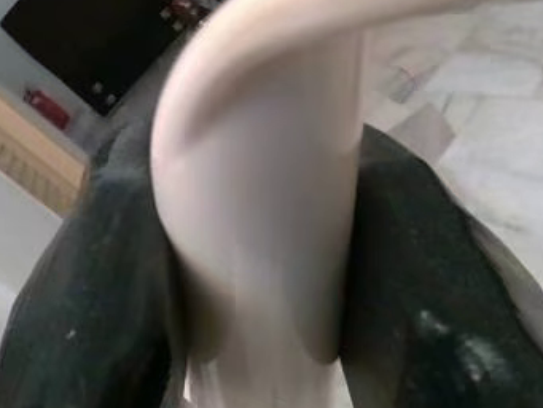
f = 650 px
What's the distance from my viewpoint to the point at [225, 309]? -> roughly 73mm
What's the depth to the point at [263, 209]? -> roughly 64mm
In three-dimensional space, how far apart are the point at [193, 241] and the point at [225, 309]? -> roughly 10mm
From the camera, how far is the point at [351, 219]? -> roughly 73mm
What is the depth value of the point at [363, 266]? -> roughly 73mm
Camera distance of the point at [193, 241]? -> roughly 67mm
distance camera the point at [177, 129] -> roughly 60mm
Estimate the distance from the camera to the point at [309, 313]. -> roughly 76mm
